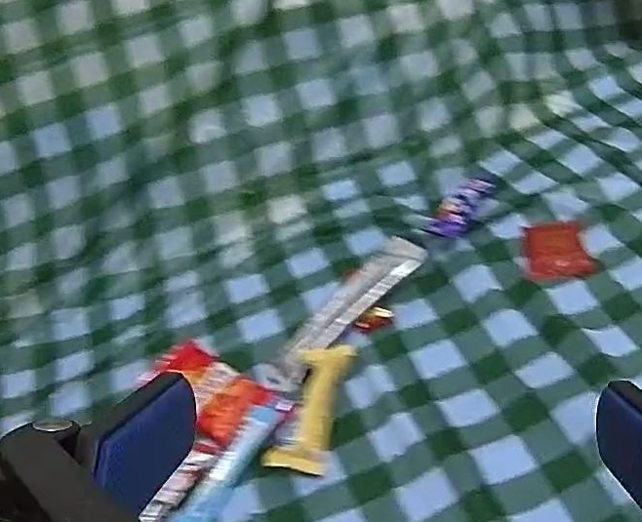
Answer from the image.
the spot at pixel column 269, row 355 camera depth (inches):
23.2
deeper of the spot at pixel column 473, row 491 and the spot at pixel column 419, row 263:
spot at pixel column 419, row 263
real distance the spot at pixel column 149, row 468 to the spot at pixel column 269, row 355 (inches):
18.7
the spot at pixel column 282, row 203 camera range (inches):
29.5
measured distance the spot at pixel column 0, row 6 to the spot at pixel column 473, row 491 (inches):
25.1
